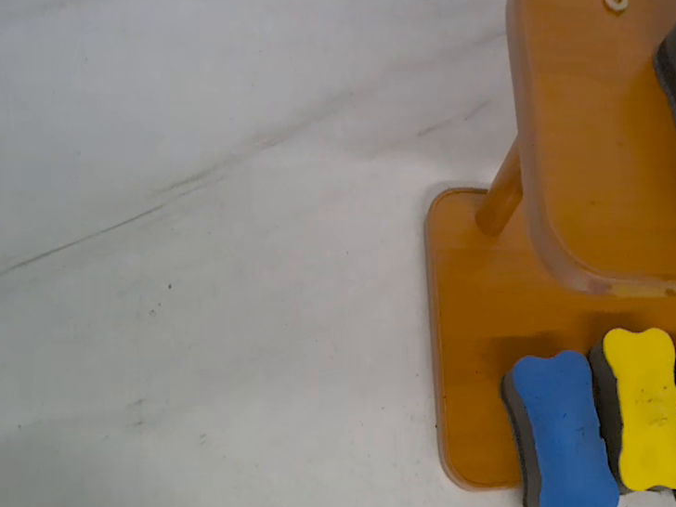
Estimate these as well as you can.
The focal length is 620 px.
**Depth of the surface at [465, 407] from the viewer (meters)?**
Around 0.268 m.

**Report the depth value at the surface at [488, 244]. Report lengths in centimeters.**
29.9 cm from the camera.

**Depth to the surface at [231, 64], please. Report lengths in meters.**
It's about 0.331 m away.

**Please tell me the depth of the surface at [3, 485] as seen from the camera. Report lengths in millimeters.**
Estimated at 256 mm.

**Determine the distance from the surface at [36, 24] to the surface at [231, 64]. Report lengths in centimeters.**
approx 7.8 cm

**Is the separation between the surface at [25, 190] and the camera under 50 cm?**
Yep

